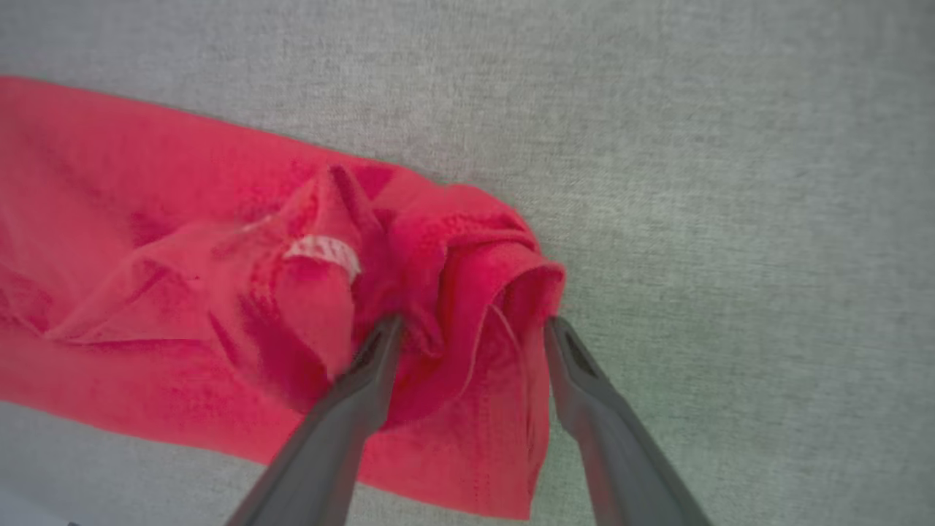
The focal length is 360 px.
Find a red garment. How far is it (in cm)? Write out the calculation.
Pixel: (206, 353)
Edge pixels: (230, 453), (300, 142)
Size in pixels = sqrt((300 - 230)**2 + (453 - 142)**2) = 319 px
Physical size ~ 12.7 cm
Depth = focal length * physical size / size in pixels = 360 * 12.7 / 319 = 14.3 cm
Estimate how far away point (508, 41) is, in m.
0.119
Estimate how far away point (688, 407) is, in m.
0.117
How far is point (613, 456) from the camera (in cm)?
6.8
